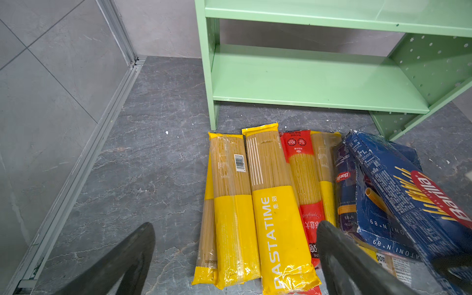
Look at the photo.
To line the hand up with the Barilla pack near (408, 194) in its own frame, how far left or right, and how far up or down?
0.259 m right; 0.089 m down
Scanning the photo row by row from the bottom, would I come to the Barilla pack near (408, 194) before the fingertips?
No
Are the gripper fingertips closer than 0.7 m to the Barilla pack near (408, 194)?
Yes
